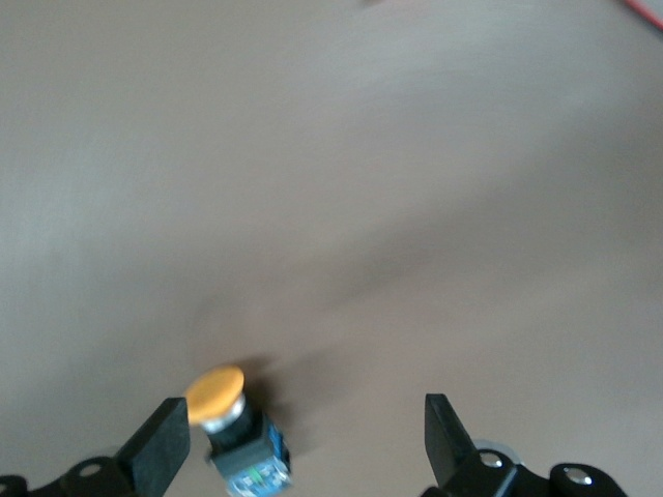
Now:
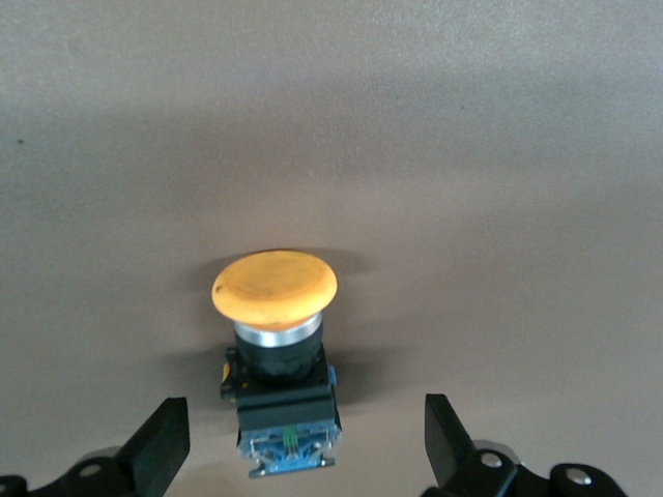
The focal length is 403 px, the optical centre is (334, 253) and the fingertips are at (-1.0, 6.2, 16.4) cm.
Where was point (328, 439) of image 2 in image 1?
[280, 472]
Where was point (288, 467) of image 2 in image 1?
[264, 493]
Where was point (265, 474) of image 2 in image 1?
out of view
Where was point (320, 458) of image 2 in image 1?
[282, 483]
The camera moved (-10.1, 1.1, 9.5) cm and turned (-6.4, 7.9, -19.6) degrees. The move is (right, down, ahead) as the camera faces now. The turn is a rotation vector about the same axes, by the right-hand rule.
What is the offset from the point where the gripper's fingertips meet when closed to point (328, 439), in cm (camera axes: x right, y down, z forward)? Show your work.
Match in image 1: (280, 472)
Lens distortion: small
Corrected for the turn = (280, 472) rotated by (6.4, -7.9, 19.6) degrees = (164, 386)
Parallax in x = 164 - 328 = -164 px
Pixels from centre = 164 - 334 = -170 px
Depth = (focal length · move right - pixels from centre · move ahead) / parallax = (403 · (-10.1) - (-170) · 9.5) / (-164) = (-4070.3 - (-1615)) / (-164) = -2455.3 / (-164) = 15.0 cm
Right of the camera = (x - centre x) · depth / focal length = (328 - 334) · 15.0 / 403 = -0.2 cm
Down from the camera = (y - centre y) · depth / focal length = (439 - 253) · 15.0 / 403 = 6.9 cm
From the fingertips = (right, down, depth) - fingertips = (-0.2, 6.9, 15.0) - (-1.0, 6.2, 16.4) = (0.8, 0.7, -1.4) cm
Would the fingertips close on that exact spot? yes
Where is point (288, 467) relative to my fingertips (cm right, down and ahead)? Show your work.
Match in image 1: (264, 493)
Lens distortion: small
Corrected for the turn = (264, 493) rotated by (6.4, -7.9, 19.6) degrees = (142, 400)
Parallax in x = 142 - 288 = -146 px
Pixels from centre = 142 - 334 = -192 px
Depth = (focal length · move right - pixels from centre · move ahead) / parallax = (403 · (-10.1) - (-192) · 9.5) / (-146) = (-4070.3 - (-1824)) / (-146) = -2246.3 / (-146) = 15.4 cm
Right of the camera = (x - centre x) · depth / focal length = (288 - 334) · 15.4 / 403 = -1.8 cm
Down from the camera = (y - centre y) · depth / focal length = (467 - 253) · 15.4 / 403 = 8.2 cm
From the fingertips = (right, down, depth) - fingertips = (-1.8, 8.2, 15.4) - (-1.0, 6.2, 16.4) = (-0.8, 2.0, -1.0) cm
Would the fingertips close on that exact spot? no
